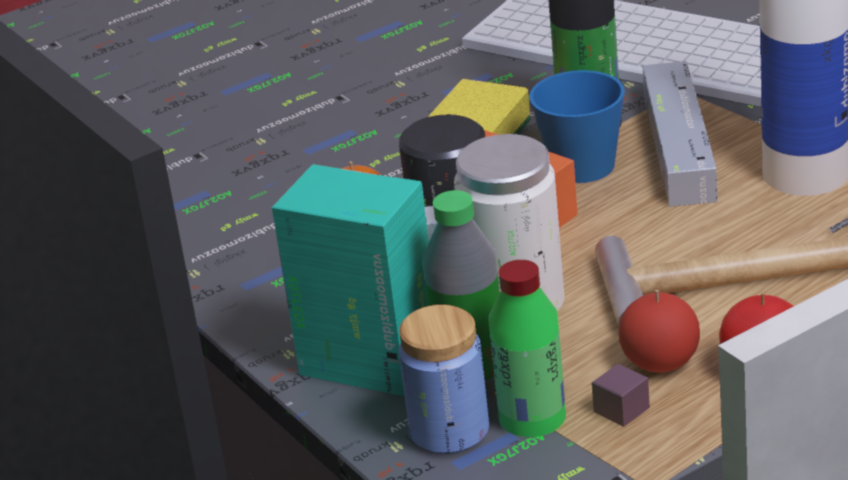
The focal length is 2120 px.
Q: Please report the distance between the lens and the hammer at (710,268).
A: about 5.7 ft
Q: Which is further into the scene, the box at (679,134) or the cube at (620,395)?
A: the box
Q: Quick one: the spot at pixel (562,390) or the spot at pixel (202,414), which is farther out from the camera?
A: the spot at pixel (562,390)
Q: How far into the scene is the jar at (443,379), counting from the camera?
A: about 5.1 ft
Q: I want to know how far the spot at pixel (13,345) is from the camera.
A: about 5.0 ft
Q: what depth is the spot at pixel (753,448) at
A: about 3.6 ft
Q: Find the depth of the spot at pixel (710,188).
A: about 6.1 ft
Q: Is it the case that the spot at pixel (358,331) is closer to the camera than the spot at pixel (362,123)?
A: yes
